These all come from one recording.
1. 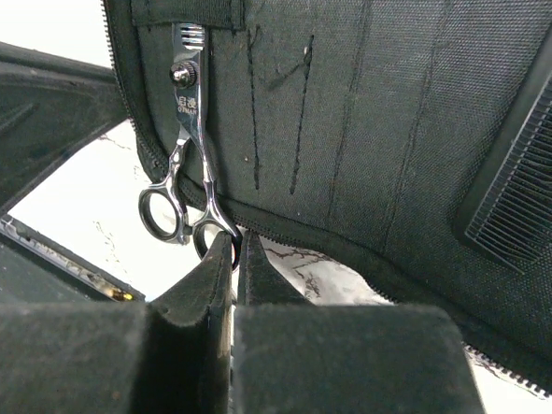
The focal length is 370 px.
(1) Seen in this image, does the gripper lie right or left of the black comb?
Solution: Left
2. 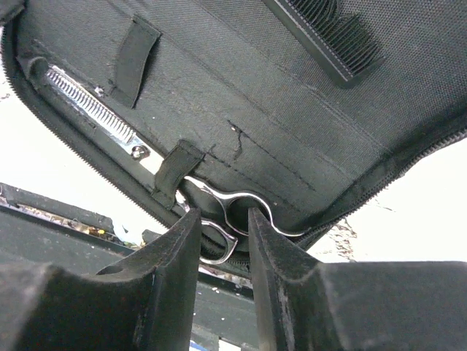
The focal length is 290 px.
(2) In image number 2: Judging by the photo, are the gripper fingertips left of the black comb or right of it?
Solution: Left
